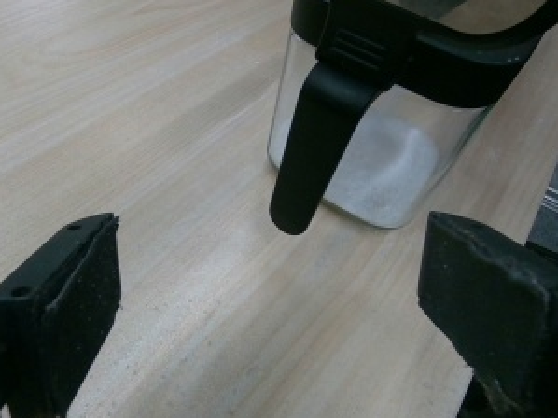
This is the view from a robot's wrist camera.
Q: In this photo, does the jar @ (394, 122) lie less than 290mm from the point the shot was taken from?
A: yes
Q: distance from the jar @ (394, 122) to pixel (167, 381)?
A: About 115mm, straight-line.
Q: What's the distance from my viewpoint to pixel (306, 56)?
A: Looks like 143mm.
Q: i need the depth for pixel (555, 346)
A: 67mm from the camera.
